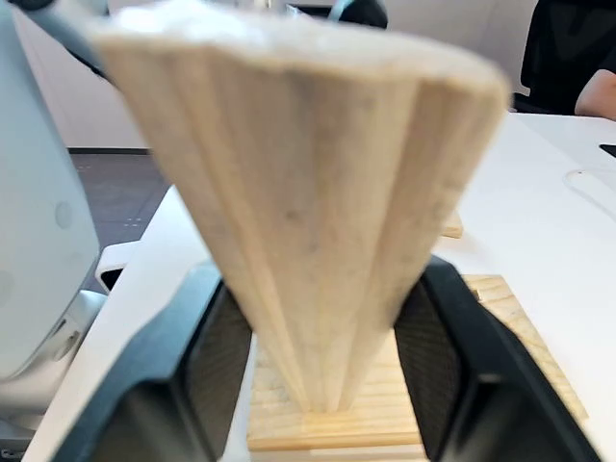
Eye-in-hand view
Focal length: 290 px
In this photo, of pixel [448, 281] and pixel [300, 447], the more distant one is pixel [300, 447].
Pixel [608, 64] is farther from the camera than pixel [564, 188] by 31.6 cm.
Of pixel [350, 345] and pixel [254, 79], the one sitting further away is pixel [350, 345].
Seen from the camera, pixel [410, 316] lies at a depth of 6.9 cm.
